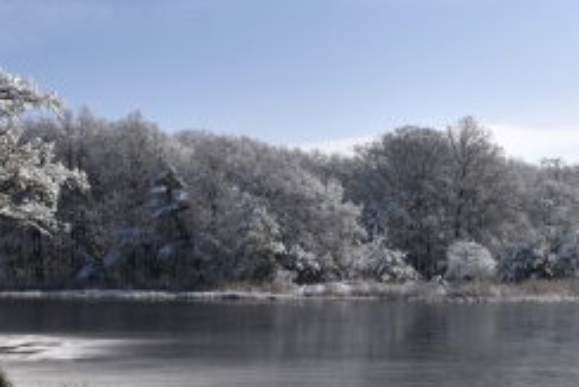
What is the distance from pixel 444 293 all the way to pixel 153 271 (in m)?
23.1

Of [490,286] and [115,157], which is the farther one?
[115,157]

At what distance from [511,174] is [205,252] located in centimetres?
2338

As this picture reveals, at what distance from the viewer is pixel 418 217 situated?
67.6 metres

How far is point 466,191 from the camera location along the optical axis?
66703 millimetres

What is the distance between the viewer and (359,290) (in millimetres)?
51258

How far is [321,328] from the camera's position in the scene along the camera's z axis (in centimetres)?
2622

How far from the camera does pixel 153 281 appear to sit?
61593 millimetres

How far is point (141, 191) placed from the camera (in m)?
67.2

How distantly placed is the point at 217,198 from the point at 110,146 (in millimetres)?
12026

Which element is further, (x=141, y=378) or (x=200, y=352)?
(x=200, y=352)

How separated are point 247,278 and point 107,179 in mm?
17827

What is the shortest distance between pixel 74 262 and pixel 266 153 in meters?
16.8

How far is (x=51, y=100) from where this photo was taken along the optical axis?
12299mm

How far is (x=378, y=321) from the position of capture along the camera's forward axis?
1179 inches

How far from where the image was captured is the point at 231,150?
2834 inches

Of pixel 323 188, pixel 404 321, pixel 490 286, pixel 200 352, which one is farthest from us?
pixel 323 188

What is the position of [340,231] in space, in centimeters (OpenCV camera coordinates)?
(321, 247, 5947)

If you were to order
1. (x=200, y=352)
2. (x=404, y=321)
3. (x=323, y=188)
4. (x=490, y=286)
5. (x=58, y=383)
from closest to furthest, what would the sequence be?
(x=58, y=383)
(x=200, y=352)
(x=404, y=321)
(x=490, y=286)
(x=323, y=188)

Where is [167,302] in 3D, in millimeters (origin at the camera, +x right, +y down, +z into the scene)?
(-5928, 5296, 44421)

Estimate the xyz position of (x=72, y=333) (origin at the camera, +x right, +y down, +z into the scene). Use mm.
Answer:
(-5615, 3618, 23493)

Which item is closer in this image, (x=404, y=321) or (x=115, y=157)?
(x=404, y=321)

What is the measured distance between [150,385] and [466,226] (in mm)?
55485
